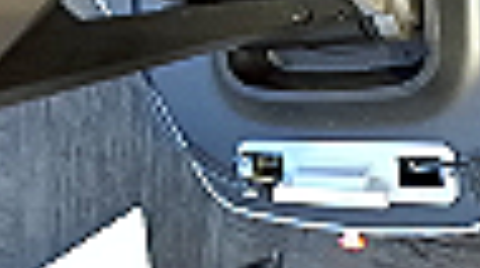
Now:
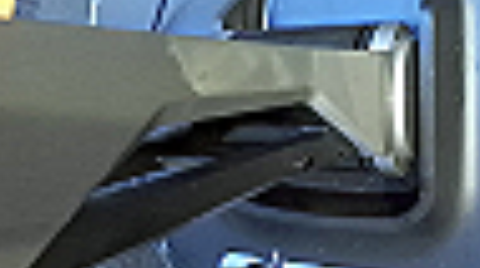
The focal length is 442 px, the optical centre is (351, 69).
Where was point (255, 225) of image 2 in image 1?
[263, 109]
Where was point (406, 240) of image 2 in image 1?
[415, 105]
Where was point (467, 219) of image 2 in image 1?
[473, 78]
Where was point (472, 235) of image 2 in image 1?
[479, 93]
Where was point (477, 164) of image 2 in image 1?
out of view
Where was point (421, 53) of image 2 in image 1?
out of view
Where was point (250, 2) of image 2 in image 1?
out of view
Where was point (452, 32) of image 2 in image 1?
out of view
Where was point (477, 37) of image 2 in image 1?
out of view
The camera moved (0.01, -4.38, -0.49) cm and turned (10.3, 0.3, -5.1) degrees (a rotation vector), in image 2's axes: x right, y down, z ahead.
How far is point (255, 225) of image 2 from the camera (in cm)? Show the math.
Match in image 1: (263, 109)
Lens distortion: small
Without the rotation = (263, 109) rotated by (-10.3, -0.3, 5.1) degrees = (251, 183)
Disparity in y = 183 − 225 = -42 px
Pixels from centre = 183 − 69 = 114 px
Depth = (focal length × move down − pixels from centre × move ahead) ÷ disparity = (442 × (-4.38) − 114 × (-0.49)) ÷ (-42) = (-1935.96 − (-55.86)) ÷ (-42) = -1880.1 ÷ (-42) = 44.8 cm
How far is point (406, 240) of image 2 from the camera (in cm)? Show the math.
Match in image 1: (415, 105)
Lens distortion: small
Without the rotation = (415, 105) rotated by (-10.3, -0.3, 5.1) degrees = (408, 193)
Disparity in y = 193 − 240 = -47 px
Pixels from centre = 193 − 69 = 124 px
Depth = (focal length × move down − pixels from centre × move ahead) ÷ disparity = (442 × (-4.38) − 124 × (-0.49)) ÷ (-47) = (-1935.96 − (-60.76)) ÷ (-47) = -1875.2 ÷ (-47) = 39.9 cm
